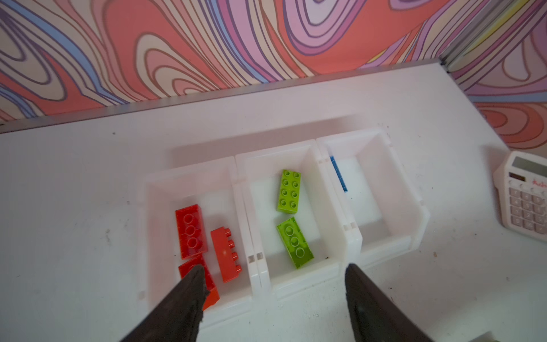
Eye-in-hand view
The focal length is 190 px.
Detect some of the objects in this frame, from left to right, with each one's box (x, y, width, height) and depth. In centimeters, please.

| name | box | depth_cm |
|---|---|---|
| white plastic bin | [139, 157, 122, 170] | 29.5 |
| red toy brick | [175, 204, 33, 55] | 26.6 |
| red toy brick | [211, 227, 31, 56] | 25.1 |
| white plastic bin | [236, 140, 118, 158] | 30.0 |
| green toy brick | [277, 217, 37, 52] | 29.1 |
| green toy brick | [277, 170, 24, 44] | 30.5 |
| white plastic bin | [317, 129, 113, 139] | 33.1 |

